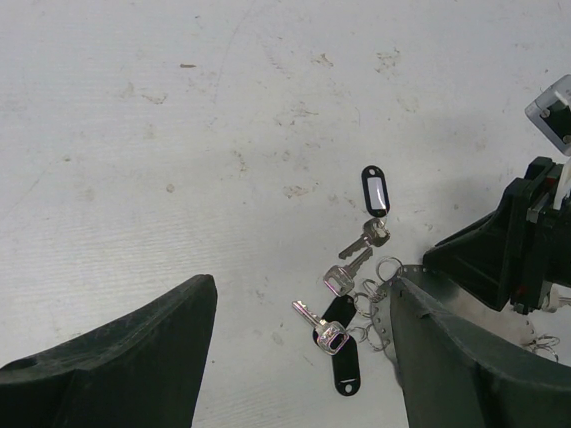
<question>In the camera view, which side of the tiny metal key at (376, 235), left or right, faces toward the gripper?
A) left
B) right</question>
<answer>A) left</answer>
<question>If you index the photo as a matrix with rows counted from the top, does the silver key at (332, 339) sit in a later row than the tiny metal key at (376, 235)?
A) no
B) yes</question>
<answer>B) yes</answer>
